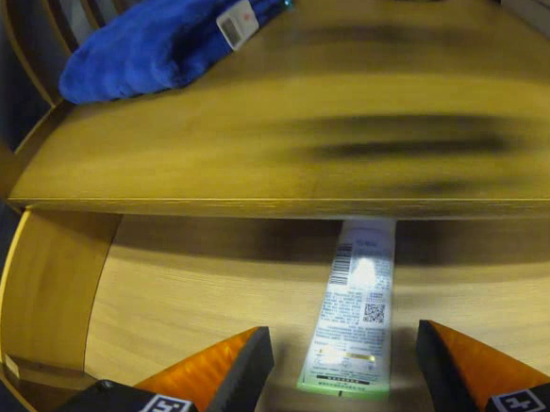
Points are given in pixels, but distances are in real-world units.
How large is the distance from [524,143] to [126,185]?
0.620ft

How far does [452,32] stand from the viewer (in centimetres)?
16.9

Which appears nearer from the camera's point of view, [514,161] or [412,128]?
[514,161]

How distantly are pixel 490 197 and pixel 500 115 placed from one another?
0.056m

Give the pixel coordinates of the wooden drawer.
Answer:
(44, 284)

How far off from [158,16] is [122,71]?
5.2 cm

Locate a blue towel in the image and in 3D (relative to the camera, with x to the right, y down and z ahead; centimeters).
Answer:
[166,34], at (-7.7, -12.3, 16.0)

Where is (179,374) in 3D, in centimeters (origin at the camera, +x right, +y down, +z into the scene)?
(-4.0, 7.1, 9.7)

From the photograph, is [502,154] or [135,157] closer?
[502,154]

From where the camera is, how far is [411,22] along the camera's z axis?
192mm

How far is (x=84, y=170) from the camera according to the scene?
0.176 m

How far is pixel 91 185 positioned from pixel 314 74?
15.1cm

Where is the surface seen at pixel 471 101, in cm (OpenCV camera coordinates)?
(9.1, -5.9, 11.8)

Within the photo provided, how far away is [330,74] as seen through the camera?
0.160 meters

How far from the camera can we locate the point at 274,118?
5.74 inches

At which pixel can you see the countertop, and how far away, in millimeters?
[375, 142], 119 millimeters

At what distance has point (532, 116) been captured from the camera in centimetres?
10.2

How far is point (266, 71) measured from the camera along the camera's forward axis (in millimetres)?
180

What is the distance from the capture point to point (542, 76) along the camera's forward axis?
11.6 cm

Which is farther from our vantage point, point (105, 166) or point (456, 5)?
point (456, 5)
